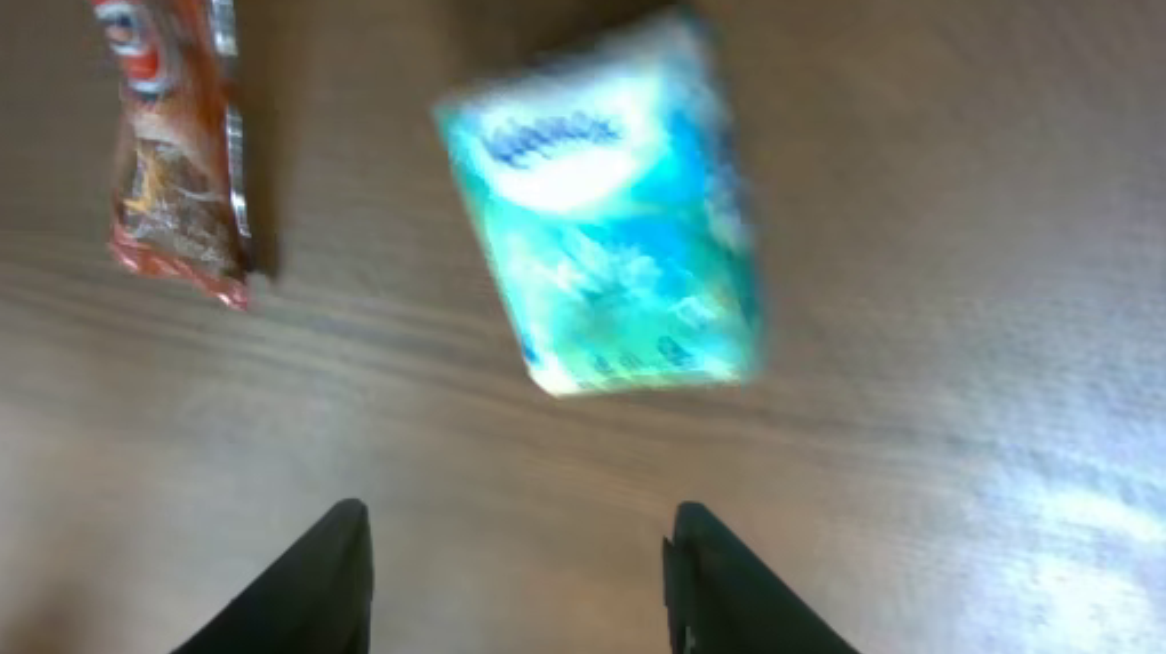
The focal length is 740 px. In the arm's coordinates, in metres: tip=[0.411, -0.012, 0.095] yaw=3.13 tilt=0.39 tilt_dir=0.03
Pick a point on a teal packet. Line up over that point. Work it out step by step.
Teal packet: at (591, 158)
Spot straight below the gripper: (651, 293)
Offset right in the image: about -0.014 m
Offset up in the image: about 0.028 m
Image right, in the arm's axes = (cos(yaw), sin(yaw)) = (cos(3.13), sin(3.13)) = (-1.000, 0.012)
Image up, in the arm's axes = (-sin(yaw), cos(yaw)) = (-0.012, -1.000)
Move = offset right * image right + offset up * image up = -0.014 * (-1.000, 0.012) + 0.028 * (-0.012, -1.000) = (0.014, -0.028) m
New position = tip + move = (0.411, -0.012) + (0.014, -0.028) = (0.425, -0.040) m
Distance to move = sqrt(0.014^2 + (-0.028)^2) = 0.031 m
Lined up before moving (within 0.02 m)? 0.031 >= 0.02, so no
